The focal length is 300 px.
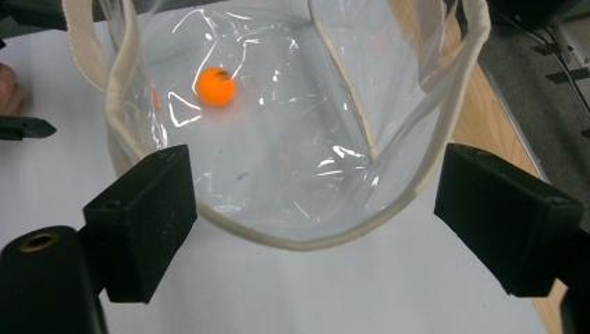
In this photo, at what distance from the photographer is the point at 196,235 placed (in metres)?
0.300

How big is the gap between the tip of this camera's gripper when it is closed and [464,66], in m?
0.089

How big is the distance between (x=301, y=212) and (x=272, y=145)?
7.9 centimetres

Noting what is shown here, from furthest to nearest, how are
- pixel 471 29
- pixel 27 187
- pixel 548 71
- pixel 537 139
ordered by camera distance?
pixel 548 71, pixel 537 139, pixel 27 187, pixel 471 29

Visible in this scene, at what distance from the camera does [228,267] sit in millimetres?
295

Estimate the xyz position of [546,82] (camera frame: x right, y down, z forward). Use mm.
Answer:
(1017, -340, 1214)

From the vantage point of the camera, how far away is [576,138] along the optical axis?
3.770 ft

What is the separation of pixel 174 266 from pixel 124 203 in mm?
254

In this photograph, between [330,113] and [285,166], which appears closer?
[285,166]

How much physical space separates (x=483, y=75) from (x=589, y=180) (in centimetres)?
108.5

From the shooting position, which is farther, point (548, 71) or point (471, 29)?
point (548, 71)

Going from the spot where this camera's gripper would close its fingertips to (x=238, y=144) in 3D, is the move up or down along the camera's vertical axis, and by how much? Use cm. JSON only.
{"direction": "up", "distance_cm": 3.1}

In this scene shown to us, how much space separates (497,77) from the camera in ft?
3.959

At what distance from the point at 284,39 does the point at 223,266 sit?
272mm

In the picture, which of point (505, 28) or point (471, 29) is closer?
point (471, 29)

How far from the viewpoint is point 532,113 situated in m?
1.169

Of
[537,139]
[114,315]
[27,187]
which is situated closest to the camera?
[114,315]

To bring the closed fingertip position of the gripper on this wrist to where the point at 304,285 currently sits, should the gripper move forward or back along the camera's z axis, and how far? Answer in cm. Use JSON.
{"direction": "forward", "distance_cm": 18.3}

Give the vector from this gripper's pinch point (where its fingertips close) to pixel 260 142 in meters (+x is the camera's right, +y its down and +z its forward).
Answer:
(-0.046, -0.033, 0.220)

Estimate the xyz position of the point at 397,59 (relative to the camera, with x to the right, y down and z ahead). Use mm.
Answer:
(129, -135, 377)

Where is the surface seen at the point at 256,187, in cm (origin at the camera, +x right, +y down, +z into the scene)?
(-4.0, 2.1, 31.9)

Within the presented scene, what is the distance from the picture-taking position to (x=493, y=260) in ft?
0.267

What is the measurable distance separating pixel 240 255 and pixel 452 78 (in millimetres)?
240

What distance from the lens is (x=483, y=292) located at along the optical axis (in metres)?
0.308

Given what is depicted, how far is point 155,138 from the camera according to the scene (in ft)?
1.066

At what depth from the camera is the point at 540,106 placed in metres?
1.181

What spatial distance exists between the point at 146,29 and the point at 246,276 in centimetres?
30.6
